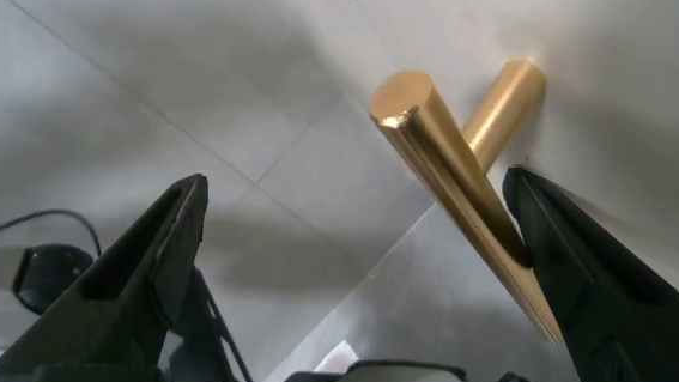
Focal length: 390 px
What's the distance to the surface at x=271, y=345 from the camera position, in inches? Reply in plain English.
It's roughly 34.3 inches from the lens.
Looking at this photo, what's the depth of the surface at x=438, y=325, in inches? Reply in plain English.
Roughly 29.7 inches from the viewpoint.
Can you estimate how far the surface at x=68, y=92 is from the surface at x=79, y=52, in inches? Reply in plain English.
2.0 inches
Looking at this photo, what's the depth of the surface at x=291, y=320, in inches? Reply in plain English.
Close to 33.5 inches.
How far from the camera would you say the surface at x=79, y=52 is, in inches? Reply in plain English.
The depth is 17.4 inches.
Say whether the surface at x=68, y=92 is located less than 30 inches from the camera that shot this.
Yep.
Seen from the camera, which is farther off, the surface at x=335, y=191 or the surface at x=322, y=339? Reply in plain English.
It's the surface at x=322, y=339.
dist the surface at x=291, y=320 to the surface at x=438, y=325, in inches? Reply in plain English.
Somewhere around 12.3 inches.
